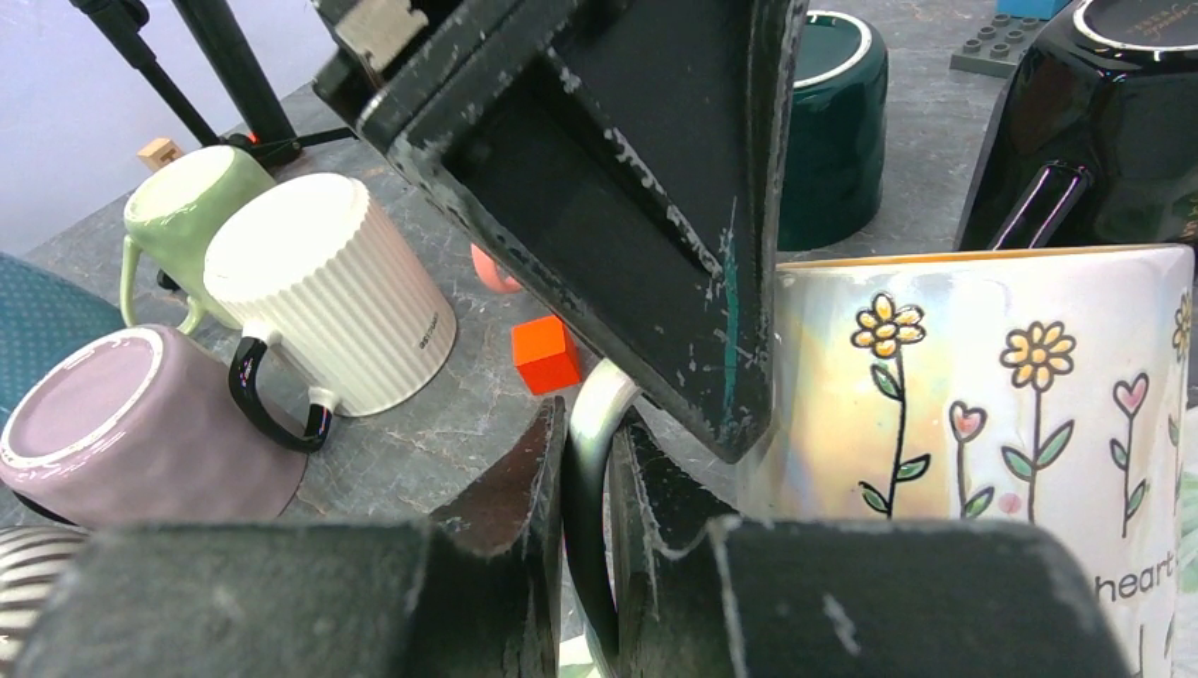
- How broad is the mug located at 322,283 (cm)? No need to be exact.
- 10 centimetres
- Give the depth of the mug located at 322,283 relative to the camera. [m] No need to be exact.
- 0.26 metres
